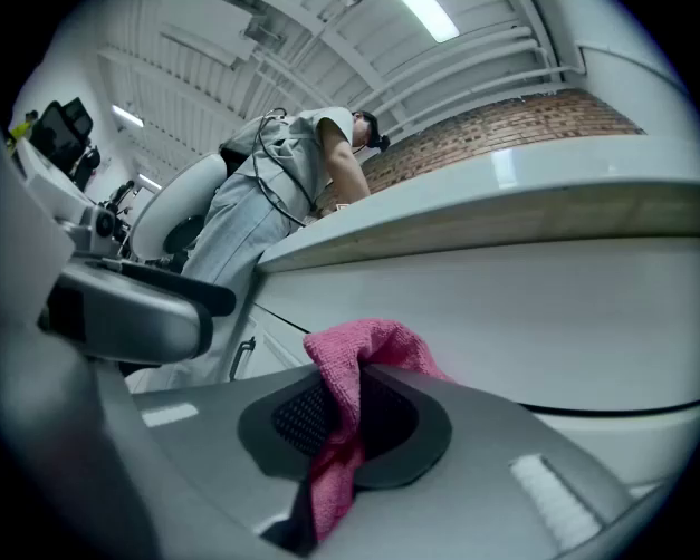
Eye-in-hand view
Query: depth check: pixel (381,356) beyond pixel (372,302)? True or false?
Result: False.
Query: depth check: pixel (483,307) beyond pixel (242,328)? True or false?
Result: False.
Query: depth check: pixel (204,211) beyond pixel (501,266)? True or false?
Result: True.
Query: From where this photo was taken, how far away is pixel (271,244) in metres? Digits only.
Result: 0.440
Query: For the log: distance between pixel (483,307) and pixel (372,302) in metres? Digits only.
Result: 0.084
Query: If you measured straight from pixel (381,356) to pixel (242,328) with a ruler, what would you get in metres? Digits only.
Result: 0.440
